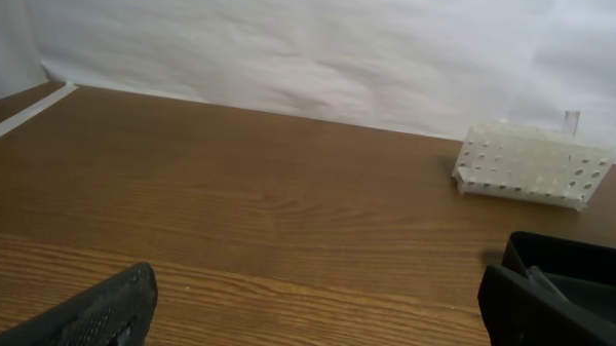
The tray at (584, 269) - right of the hand or not? True or false? True.
Would the hand remain short of the tray following a 12 cm forward move along its axis? True or false? True.
